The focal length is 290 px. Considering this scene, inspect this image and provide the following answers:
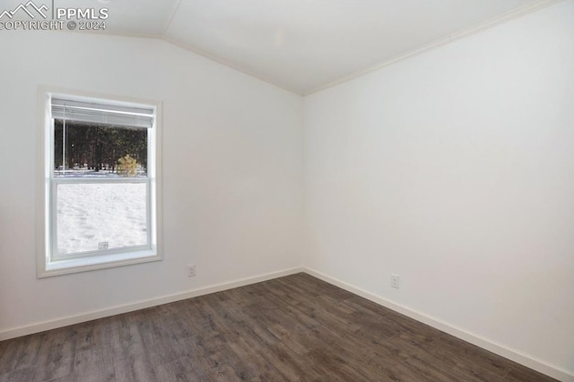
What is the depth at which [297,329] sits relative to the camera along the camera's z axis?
2527mm

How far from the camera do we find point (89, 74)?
8.55 ft

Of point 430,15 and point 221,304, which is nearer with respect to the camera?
point 430,15

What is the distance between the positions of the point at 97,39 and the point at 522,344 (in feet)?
14.1

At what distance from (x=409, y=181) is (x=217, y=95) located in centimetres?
231

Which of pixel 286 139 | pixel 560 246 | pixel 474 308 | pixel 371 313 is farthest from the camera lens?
pixel 286 139

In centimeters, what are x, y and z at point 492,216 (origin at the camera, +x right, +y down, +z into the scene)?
(158, 20, 221)

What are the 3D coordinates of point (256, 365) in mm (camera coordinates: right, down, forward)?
(-224, 1258, 2055)

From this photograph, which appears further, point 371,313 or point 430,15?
point 371,313

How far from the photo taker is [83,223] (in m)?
2.77

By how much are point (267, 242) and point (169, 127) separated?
1.84m

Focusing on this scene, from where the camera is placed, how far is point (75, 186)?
273 cm

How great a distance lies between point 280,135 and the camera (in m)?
3.86

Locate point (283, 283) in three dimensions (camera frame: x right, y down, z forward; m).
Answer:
(-0.05, 1.18, 3.64)

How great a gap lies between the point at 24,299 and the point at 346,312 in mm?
2860

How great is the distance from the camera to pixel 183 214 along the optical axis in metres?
3.12

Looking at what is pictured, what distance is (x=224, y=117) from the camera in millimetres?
3374

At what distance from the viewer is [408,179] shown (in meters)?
2.77

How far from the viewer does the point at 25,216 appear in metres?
2.38

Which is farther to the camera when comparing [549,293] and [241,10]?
[241,10]

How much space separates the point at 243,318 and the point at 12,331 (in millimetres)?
1882

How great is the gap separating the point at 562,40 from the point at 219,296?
143 inches

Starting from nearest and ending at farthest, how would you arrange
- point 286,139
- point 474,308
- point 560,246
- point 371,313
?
point 560,246, point 474,308, point 371,313, point 286,139
